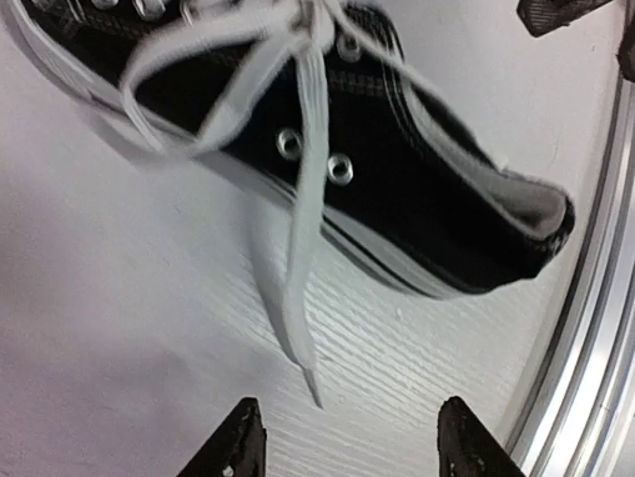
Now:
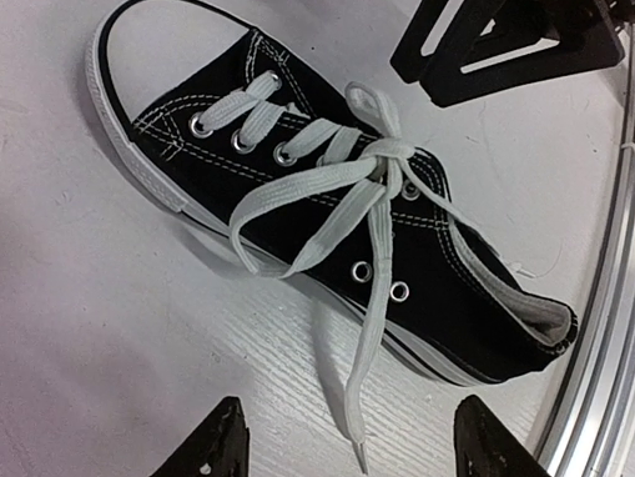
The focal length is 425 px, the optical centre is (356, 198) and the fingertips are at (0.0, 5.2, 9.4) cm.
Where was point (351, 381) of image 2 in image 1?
[288, 286]
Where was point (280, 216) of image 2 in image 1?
[194, 84]
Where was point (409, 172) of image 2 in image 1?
[343, 21]
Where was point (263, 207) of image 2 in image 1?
[156, 63]
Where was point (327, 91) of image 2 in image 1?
out of view
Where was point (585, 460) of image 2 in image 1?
[593, 396]
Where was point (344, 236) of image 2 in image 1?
[259, 93]
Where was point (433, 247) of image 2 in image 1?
[385, 119]
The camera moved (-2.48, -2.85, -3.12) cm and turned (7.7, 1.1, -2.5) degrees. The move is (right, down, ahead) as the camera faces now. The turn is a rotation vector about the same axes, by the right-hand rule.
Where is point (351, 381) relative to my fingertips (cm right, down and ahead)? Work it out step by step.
Same point in image 1: (288, 286)
Lens distortion: small
With the camera's turn undone = (288, 286) rotated by (-7.7, -1.1, 2.5) degrees = (272, 345)
Disparity in x = 272 - 351 = -79 px
Pixels from centre = 272 - 356 = -84 px
Depth = (focal length * move right - pixels from centre * move ahead) / disparity = (425 * (-2.48) - (-84) * (-3.12)) / (-79) = (-1054 - 262.08) / (-79) = -1316.08 / (-79) = 16.7 cm
Right of the camera: about -0.2 cm
Down from the camera: about 7.6 cm
Offset = (right, down, depth) - fingertips = (-0.2, 7.6, 16.7) - (0.0, 5.2, 9.4) = (-0.2, 2.4, 7.3) cm
Between the fingers? no
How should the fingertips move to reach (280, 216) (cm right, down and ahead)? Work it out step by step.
Same point in image 1: (194, 84)
Lens distortion: too large to triangulate
Estimated depth: about 15.8 cm
Right of the camera = (x - centre x) * depth / focal length = (280 - 356) * 15.8 / 425 = -2.8 cm
Down from the camera = (y - centre y) * depth / focal length = (216 - 198) * 15.8 / 425 = 0.7 cm
Offset = (right, down, depth) - fingertips = (-2.8, 0.7, 15.8) - (0.0, 5.2, 9.4) = (-2.8, -4.5, 6.4) cm
Between the fingers? no
